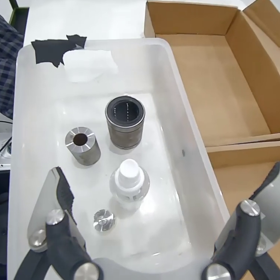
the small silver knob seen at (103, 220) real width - 2.3cm.
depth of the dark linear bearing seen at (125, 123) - 22.3cm.
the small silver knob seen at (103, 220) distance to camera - 20.2cm.
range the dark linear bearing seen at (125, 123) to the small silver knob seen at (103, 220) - 11.9cm.
